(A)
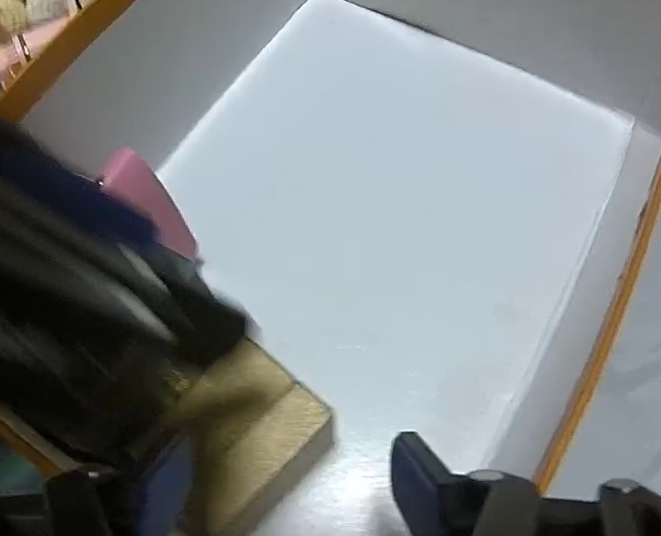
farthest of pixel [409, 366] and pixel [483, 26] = pixel [483, 26]
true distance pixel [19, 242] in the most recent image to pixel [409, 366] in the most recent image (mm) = 202
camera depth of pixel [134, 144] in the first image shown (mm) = 285
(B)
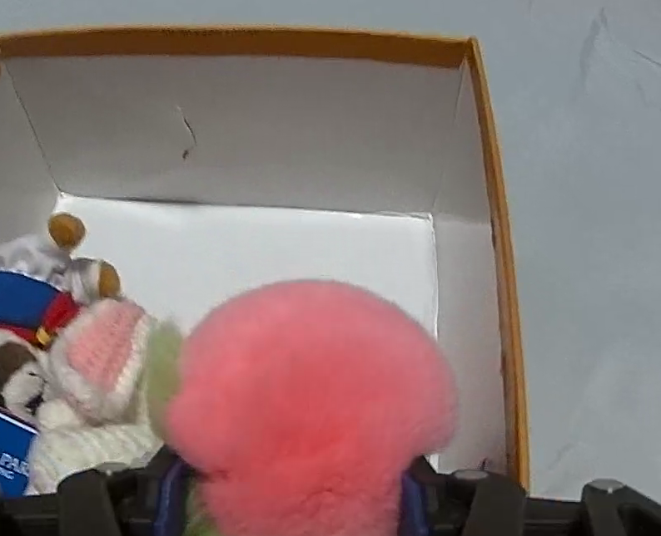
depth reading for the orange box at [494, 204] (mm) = 200
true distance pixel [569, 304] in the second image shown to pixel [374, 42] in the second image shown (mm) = 180
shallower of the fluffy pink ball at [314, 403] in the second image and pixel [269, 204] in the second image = fluffy pink ball at [314, 403] in the second image
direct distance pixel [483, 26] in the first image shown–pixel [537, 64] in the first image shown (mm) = 37
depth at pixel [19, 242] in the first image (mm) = 90
